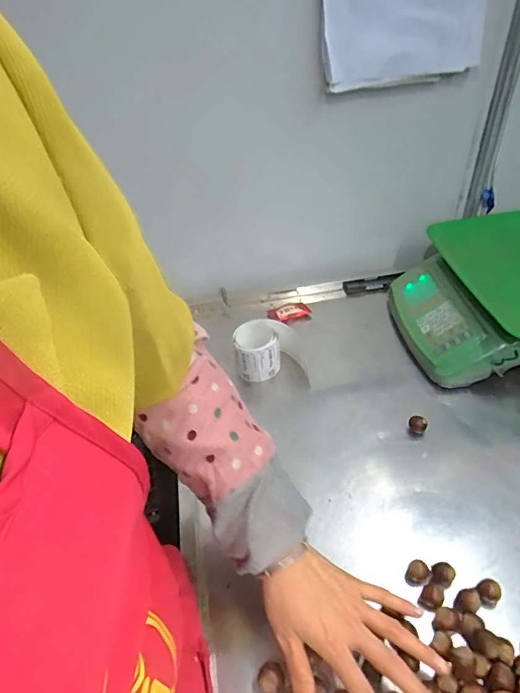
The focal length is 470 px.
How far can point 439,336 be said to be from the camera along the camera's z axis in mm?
691

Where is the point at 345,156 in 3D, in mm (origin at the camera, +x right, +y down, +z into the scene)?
(135, -300, 736)

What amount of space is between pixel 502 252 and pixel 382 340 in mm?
219

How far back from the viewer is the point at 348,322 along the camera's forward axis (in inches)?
31.79

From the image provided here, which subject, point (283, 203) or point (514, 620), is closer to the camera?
point (514, 620)

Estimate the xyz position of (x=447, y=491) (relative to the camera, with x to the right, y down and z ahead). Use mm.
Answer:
(225, 174, 559)

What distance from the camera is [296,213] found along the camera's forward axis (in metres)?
0.854

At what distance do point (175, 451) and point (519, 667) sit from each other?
36.2 centimetres

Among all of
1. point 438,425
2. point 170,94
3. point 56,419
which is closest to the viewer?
point 56,419

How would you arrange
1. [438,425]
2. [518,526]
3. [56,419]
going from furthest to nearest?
[438,425] > [518,526] > [56,419]

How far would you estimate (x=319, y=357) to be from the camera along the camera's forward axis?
0.745 m

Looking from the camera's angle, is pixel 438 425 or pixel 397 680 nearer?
pixel 397 680

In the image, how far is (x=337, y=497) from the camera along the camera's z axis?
0.564 m

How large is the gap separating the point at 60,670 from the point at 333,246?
2.708ft

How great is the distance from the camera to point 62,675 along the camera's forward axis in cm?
16.2

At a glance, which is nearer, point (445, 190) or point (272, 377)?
point (272, 377)

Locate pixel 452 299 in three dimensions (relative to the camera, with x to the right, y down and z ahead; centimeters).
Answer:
(29.1, -7.1, 70.3)

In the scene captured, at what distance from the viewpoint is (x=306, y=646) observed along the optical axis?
42.1 cm

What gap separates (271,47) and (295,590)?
0.668 meters

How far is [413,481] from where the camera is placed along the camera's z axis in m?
0.570

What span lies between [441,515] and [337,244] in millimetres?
531

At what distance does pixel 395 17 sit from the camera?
57.1 centimetres

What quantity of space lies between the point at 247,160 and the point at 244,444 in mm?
555
